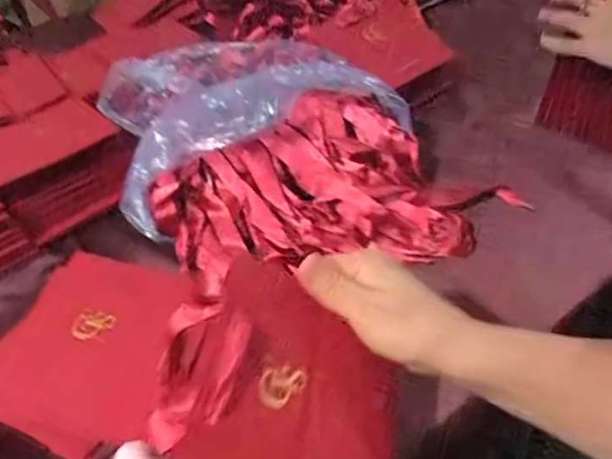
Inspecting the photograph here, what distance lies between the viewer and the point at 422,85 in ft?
2.36

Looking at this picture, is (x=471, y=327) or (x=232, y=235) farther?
(x=232, y=235)

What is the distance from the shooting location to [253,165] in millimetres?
567

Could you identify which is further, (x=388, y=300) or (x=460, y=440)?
(x=460, y=440)

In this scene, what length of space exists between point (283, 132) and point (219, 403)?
36.0cm

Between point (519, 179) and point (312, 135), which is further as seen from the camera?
point (519, 179)

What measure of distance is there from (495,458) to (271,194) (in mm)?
349

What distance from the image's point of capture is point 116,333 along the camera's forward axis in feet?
1.45

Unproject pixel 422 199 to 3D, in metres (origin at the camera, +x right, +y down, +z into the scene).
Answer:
(0.121, -0.032, 0.569)

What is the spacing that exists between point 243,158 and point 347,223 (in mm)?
128

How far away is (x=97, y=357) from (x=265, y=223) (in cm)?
20.2

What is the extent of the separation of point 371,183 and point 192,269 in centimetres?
20.3

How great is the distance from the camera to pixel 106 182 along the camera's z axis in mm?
570

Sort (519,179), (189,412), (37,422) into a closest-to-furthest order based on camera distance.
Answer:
(189,412)
(37,422)
(519,179)

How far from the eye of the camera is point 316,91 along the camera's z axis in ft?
1.93

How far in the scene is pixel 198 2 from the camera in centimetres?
94.0

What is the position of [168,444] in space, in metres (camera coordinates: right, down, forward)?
(-0.072, 0.113, 0.286)

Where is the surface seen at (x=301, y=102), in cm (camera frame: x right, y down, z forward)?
(-0.5, -13.7, 58.9)

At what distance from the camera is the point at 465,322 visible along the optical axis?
33.1cm

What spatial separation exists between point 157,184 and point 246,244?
110 millimetres

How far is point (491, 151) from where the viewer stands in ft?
2.26

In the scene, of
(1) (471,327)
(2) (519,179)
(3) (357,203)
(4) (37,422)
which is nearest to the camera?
(1) (471,327)

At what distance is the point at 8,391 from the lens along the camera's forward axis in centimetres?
41.5
